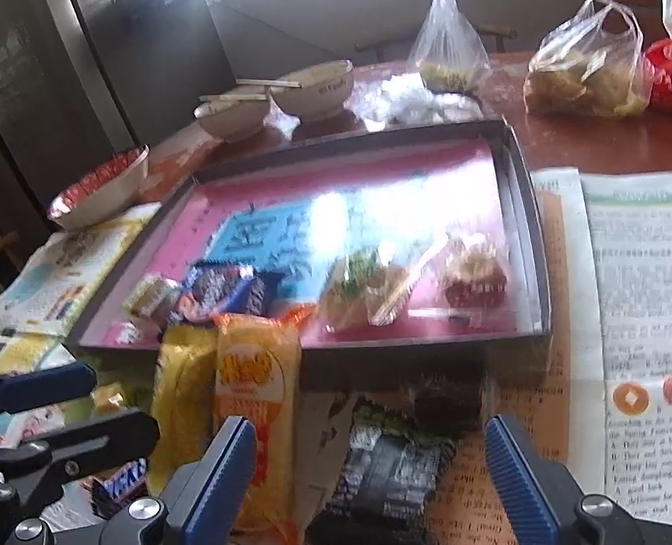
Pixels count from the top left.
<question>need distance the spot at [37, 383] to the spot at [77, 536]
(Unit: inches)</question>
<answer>About 5.6 in</answer>
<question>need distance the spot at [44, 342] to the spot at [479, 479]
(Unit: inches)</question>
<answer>About 15.4 in</answer>
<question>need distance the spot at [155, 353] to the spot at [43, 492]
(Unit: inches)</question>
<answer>About 5.2 in</answer>
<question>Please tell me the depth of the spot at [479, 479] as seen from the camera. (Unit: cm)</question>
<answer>About 15.6 cm</answer>
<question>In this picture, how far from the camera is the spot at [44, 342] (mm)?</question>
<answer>About 341 mm</answer>
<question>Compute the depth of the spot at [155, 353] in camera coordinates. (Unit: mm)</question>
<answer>About 221 mm</answer>
